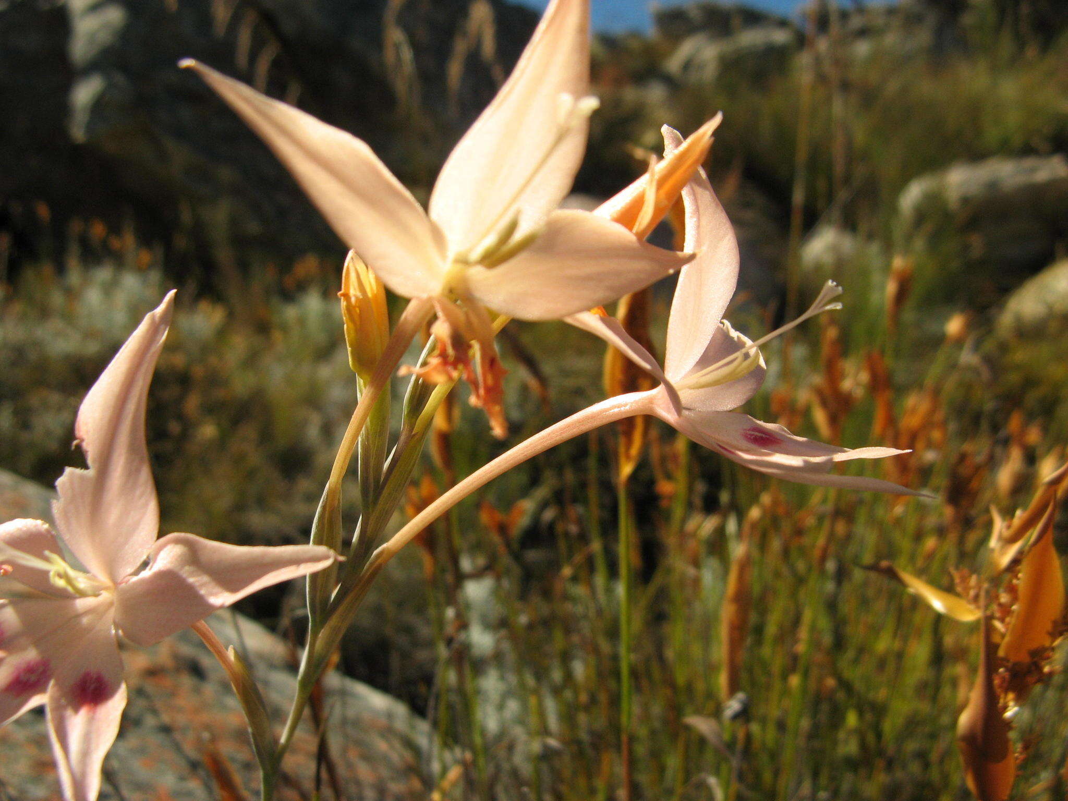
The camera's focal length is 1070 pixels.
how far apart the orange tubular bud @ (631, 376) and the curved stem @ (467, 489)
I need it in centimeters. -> Around 8.0 cm
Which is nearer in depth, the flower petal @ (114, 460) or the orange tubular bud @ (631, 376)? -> The flower petal
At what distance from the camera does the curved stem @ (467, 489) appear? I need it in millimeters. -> Around 137 mm
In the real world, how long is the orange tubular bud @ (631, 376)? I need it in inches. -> Around 1.4 in
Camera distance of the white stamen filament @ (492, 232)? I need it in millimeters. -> Around 122 mm
